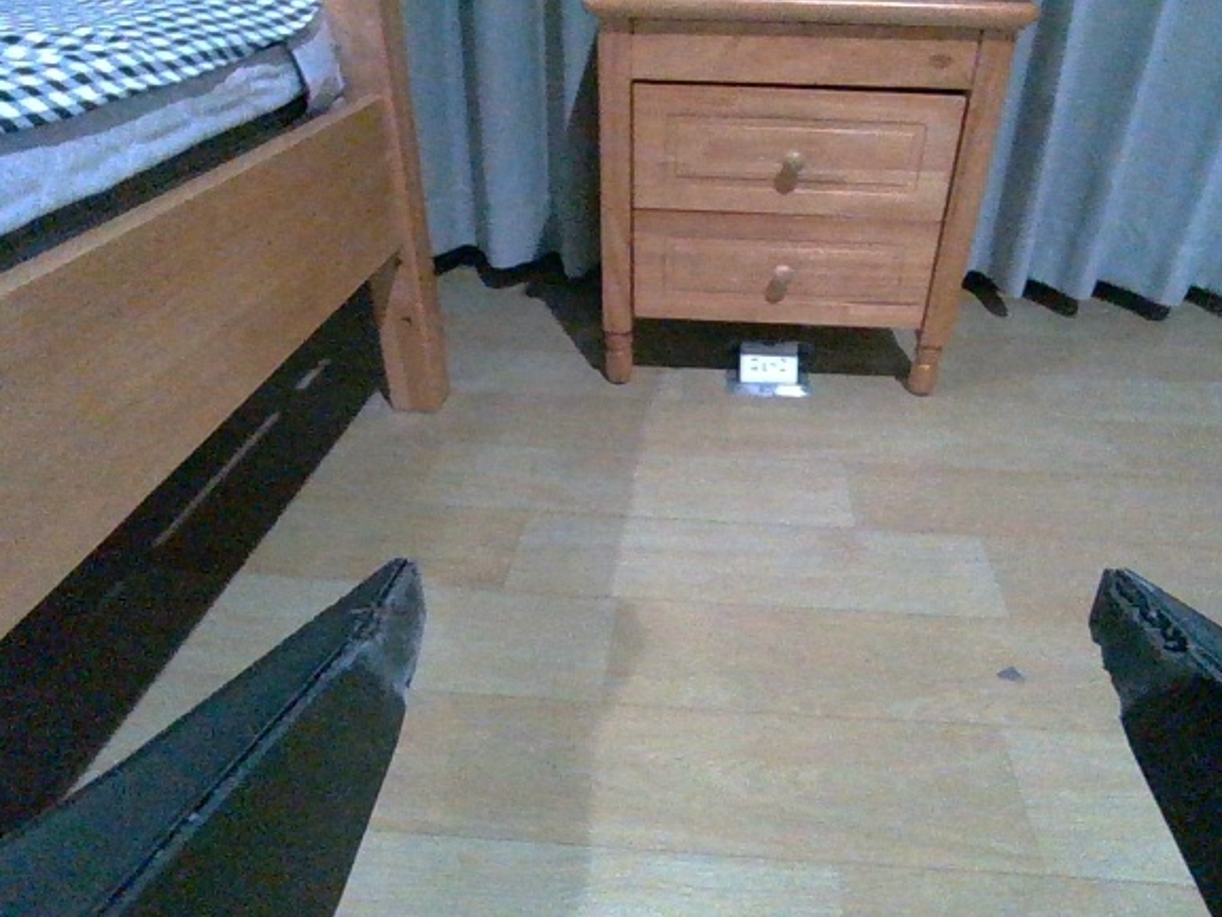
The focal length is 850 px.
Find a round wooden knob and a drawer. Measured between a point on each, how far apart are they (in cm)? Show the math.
Round wooden knob: pixel (775, 291), depth ≈ 105.1 cm
Drawer: pixel (713, 147), depth ≈ 97.1 cm
Offset across the image ≈ 17.3 cm
Depth offset = 105.1 − 97.1 = 8.0 cm
Straight-line distance = √(offset across the image² + depth offset²) = √(17.3² + 8.0²) = 19.1 cm
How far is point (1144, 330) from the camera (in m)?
1.362
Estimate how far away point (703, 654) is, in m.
0.767
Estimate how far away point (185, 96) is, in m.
0.623
